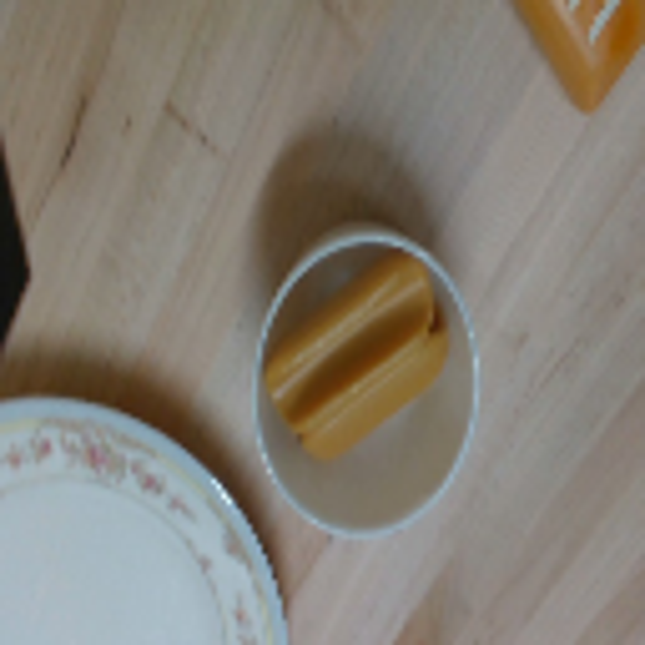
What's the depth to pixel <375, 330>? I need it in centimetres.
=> 29.0
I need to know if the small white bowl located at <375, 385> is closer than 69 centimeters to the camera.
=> Yes
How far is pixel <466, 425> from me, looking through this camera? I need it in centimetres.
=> 29.0
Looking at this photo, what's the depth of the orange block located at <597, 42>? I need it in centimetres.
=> 28.1
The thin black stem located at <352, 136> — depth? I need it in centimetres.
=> Not in frame
